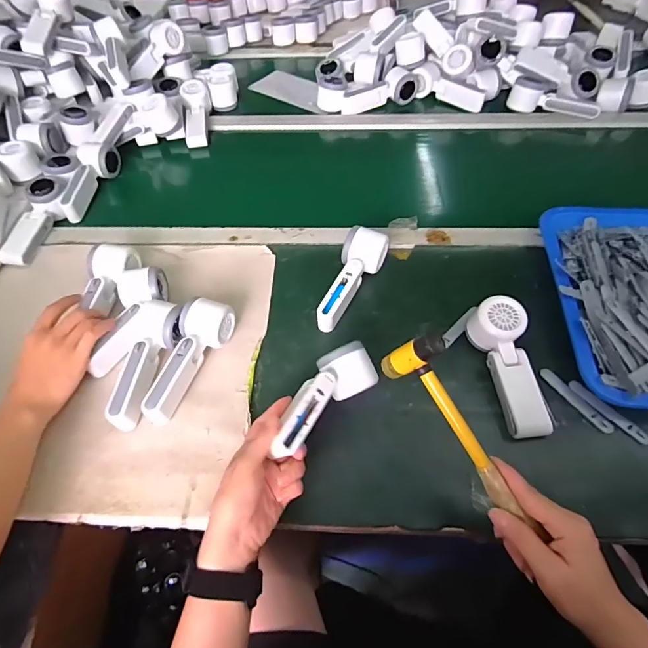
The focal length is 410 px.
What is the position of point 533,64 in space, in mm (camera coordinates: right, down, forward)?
(419, -520, 864)

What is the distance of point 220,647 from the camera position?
1.069ft

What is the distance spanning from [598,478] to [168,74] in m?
1.04

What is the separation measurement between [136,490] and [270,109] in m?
0.85

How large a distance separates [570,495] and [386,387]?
0.711 feet

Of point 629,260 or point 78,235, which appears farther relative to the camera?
point 78,235

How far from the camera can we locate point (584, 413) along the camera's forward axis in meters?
0.49

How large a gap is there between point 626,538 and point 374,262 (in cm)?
41.7

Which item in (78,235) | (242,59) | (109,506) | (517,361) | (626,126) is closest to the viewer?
(109,506)

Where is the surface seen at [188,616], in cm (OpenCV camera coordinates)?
(-11.3, 24.4, 33.0)

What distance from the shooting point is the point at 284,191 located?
1024 mm

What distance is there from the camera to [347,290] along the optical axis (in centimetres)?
55.6

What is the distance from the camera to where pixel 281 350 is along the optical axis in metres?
0.55

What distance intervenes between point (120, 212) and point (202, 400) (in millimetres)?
507

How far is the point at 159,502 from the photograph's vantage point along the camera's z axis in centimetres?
42.9

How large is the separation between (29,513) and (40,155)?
60.4cm

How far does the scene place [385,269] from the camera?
624 mm

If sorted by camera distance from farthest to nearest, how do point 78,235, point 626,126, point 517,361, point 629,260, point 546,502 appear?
point 626,126, point 78,235, point 629,260, point 517,361, point 546,502

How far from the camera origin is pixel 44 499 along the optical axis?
0.43 m

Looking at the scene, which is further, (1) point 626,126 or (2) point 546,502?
(1) point 626,126

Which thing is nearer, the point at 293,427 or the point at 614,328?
the point at 293,427

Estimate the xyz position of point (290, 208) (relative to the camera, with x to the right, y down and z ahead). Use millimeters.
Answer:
(-87, -290, 1049)

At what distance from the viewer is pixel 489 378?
0.51 m
